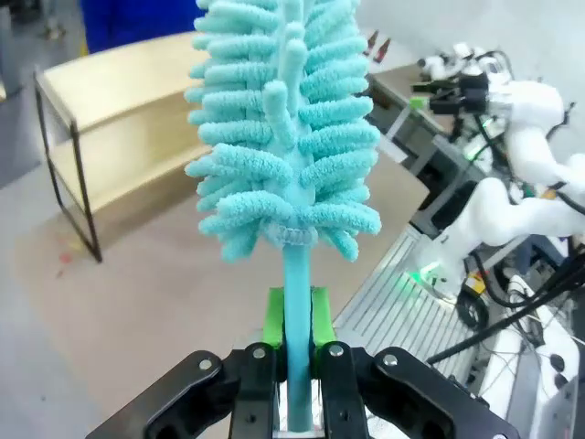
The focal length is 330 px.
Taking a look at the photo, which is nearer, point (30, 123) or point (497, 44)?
point (30, 123)

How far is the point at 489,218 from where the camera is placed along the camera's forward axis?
81.4 cm

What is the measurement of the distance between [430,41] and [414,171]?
188.8 centimetres

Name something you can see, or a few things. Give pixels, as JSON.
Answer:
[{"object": "teal duster", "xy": [284, 137]}]

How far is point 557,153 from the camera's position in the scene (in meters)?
2.59

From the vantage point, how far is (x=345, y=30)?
114 mm

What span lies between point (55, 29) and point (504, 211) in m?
3.69

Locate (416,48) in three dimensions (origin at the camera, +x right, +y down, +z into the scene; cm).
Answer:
(132.4, -190.1, 308.2)

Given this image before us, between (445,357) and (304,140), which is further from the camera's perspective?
(445,357)

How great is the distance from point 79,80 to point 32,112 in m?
2.10

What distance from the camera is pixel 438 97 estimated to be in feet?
1.88

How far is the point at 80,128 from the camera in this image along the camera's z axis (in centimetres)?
36.5

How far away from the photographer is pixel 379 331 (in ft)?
2.99

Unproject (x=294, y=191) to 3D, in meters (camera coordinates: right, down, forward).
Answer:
(0.000, -0.011, 0.113)

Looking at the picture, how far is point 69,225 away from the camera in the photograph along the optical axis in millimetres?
619

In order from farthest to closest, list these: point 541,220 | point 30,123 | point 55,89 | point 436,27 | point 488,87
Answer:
point 436,27
point 30,123
point 541,220
point 488,87
point 55,89

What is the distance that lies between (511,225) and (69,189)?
1057 mm

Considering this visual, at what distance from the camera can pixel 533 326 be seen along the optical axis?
3.233 ft
